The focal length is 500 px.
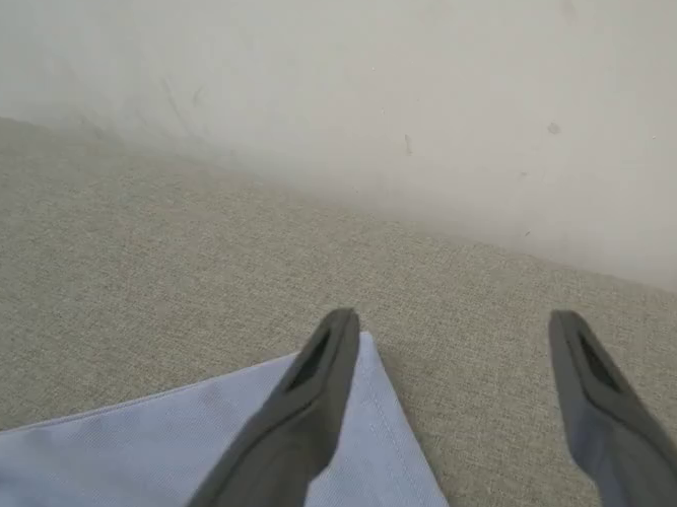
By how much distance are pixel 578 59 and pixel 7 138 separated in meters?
0.483

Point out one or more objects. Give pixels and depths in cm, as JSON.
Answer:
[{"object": "wall", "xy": [519, 48], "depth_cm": 33.8}]

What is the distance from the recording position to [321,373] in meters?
0.094

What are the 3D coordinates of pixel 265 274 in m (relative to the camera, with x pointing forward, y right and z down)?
(0.332, -0.044, 0.013)

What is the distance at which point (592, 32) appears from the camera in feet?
0.998

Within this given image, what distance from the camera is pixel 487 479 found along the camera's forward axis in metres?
0.216

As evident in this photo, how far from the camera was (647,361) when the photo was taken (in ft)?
0.842

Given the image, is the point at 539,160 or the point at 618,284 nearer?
the point at 618,284

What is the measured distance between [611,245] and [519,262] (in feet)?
0.441

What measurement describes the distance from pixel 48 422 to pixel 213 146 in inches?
14.75

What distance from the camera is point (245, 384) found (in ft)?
0.872

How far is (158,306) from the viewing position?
314mm

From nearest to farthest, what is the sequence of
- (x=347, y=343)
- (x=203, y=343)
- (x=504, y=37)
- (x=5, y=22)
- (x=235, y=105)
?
(x=347, y=343)
(x=203, y=343)
(x=504, y=37)
(x=235, y=105)
(x=5, y=22)

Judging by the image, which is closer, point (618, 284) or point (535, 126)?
point (618, 284)

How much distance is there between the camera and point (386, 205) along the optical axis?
508mm

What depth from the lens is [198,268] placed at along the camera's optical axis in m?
0.339

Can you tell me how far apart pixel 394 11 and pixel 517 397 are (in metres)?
0.287

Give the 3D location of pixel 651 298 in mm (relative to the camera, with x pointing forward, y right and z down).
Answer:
(294, 202, 30)
